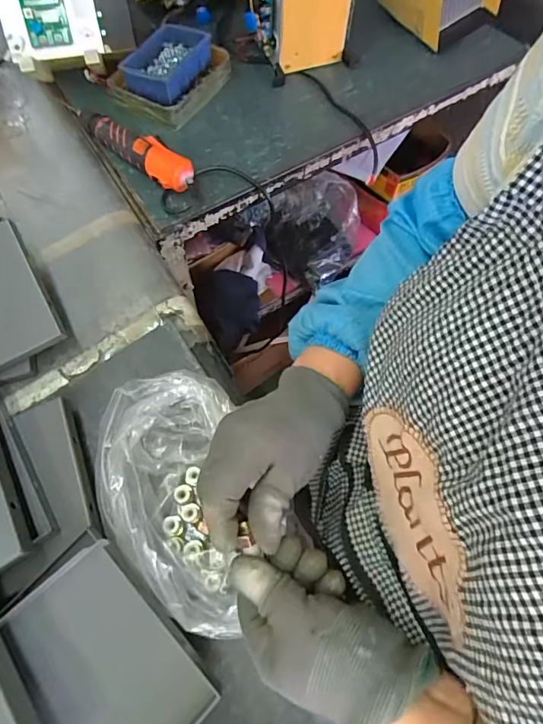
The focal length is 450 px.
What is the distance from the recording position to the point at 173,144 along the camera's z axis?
71.5 centimetres

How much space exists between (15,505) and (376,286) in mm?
379

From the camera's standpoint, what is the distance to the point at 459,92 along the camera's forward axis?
764mm

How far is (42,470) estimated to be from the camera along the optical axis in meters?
0.462

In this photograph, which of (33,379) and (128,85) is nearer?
(33,379)

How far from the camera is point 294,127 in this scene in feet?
2.347

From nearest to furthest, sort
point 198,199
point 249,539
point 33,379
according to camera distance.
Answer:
point 249,539
point 33,379
point 198,199

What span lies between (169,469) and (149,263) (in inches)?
10.69

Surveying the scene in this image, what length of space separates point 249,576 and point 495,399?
0.203m

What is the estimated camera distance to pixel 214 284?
3.174 feet

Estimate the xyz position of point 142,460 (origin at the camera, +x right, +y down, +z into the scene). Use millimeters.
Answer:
(-135, 100, 478)

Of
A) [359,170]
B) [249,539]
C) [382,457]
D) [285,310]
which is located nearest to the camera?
[382,457]

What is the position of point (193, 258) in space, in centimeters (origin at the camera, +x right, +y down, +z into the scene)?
(-17.6, -23.5, 98.0)

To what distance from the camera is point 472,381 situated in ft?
0.720

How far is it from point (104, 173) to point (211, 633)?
622 millimetres

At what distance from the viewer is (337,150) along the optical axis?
2.276 ft

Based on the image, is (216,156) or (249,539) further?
(216,156)

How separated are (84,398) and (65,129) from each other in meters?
0.490

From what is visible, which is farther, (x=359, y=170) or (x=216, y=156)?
(x=359, y=170)

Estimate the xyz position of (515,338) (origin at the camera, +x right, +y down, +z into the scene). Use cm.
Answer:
(10.8, -1.2, 20.7)

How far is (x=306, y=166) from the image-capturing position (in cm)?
68.2

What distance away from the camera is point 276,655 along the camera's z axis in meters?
0.307

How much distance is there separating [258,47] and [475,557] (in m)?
0.878
